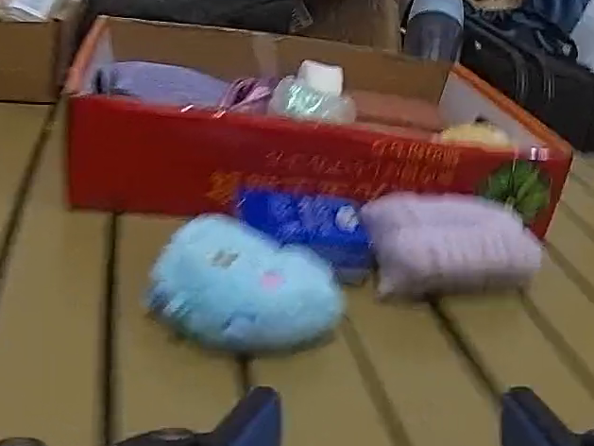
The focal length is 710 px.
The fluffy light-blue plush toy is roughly 0.083 m across.
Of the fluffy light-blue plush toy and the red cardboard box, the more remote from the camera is the red cardboard box.
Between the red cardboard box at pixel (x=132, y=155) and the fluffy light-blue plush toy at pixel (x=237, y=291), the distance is 0.133 m.
